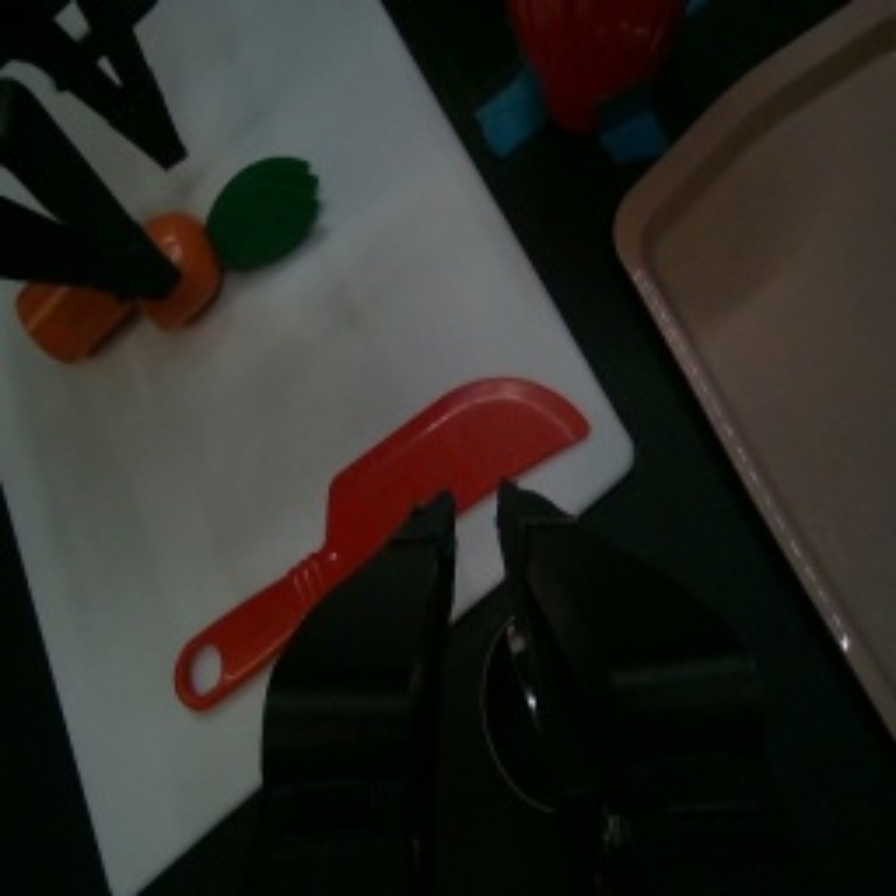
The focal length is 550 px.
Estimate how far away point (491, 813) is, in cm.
20.2
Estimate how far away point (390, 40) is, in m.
0.279
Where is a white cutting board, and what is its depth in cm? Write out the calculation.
Position in the image: (155, 484)
Opposite edges: (16, 513), (510, 234)
Size in pixels = √((510 - 16)² + (513 - 234)²) = 567 px
True size ≈ 26.3 cm
Depth = focal length · true size / size in pixels = 550 · 26.3 / 567 = 25.5 cm
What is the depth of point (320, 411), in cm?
24.8
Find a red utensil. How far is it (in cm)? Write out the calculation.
Position in the image: (481, 435)
Opposite edges: (178, 660), (549, 390)
Size in pixels = √((549 - 178)² + (660 - 390)²) = 459 px
True size ≈ 18.2 cm
Depth = focal length · true size / size in pixels = 550 · 18.2 / 459 = 21.8 cm
